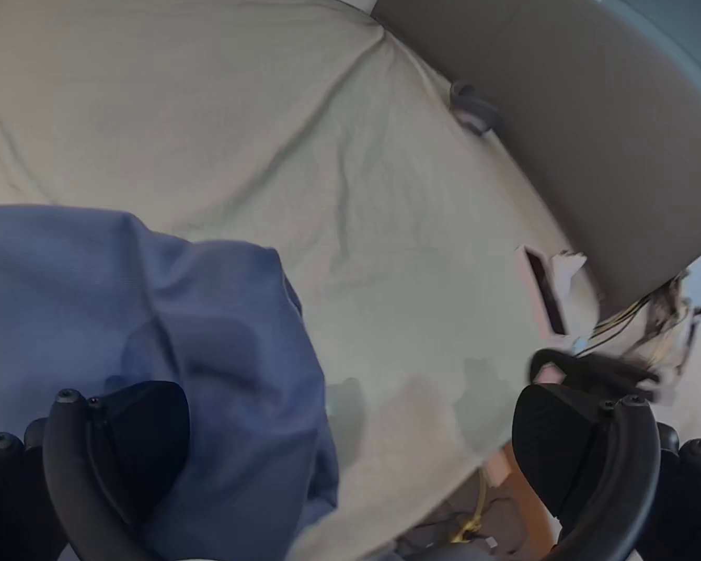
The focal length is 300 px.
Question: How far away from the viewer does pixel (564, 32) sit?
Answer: 42.4 cm

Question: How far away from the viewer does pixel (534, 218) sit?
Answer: 53.6 cm

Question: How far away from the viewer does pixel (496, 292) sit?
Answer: 34.5 cm

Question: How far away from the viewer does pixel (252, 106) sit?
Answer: 28.8 cm

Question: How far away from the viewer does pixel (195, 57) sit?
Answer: 28.3 cm

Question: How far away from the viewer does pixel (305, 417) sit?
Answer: 14.6 cm

